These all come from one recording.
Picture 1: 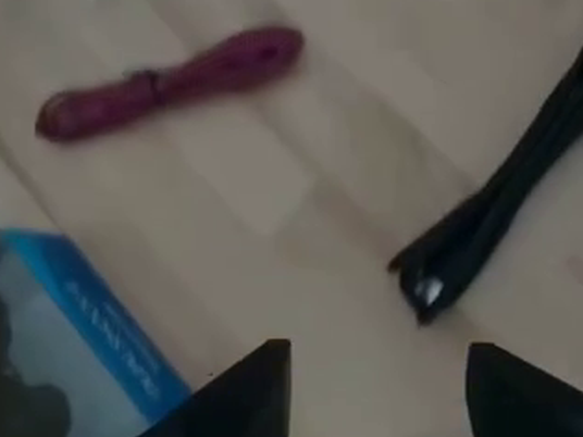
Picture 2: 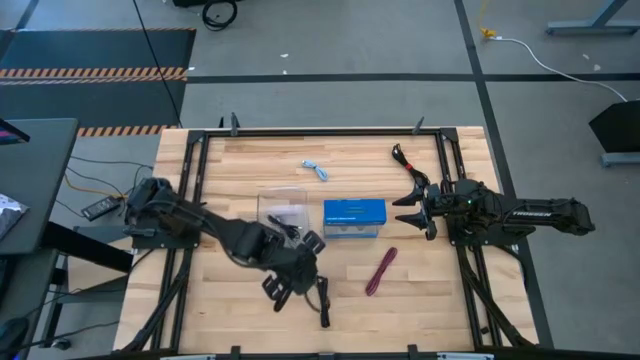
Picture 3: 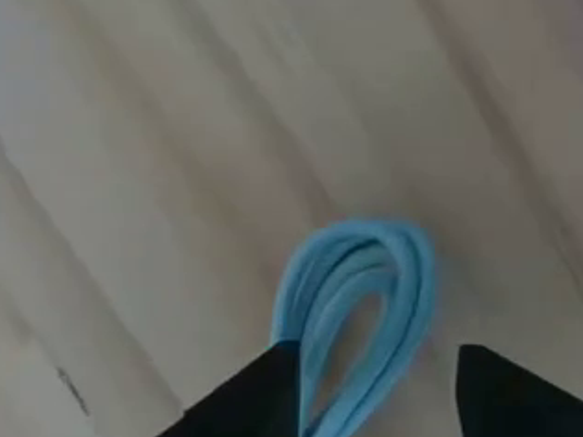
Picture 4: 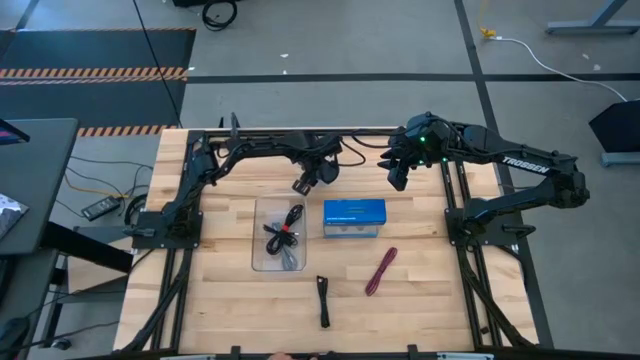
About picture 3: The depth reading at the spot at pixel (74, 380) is 0.14 meters.
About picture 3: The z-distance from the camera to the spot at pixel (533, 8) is 0.11 meters.
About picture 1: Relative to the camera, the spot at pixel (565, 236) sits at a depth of 0.26 meters.
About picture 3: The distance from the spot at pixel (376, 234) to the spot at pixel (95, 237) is 0.06 meters.
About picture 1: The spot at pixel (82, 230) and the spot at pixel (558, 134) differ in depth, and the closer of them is the spot at pixel (558, 134).
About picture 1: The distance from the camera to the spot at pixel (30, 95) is 0.40 meters.
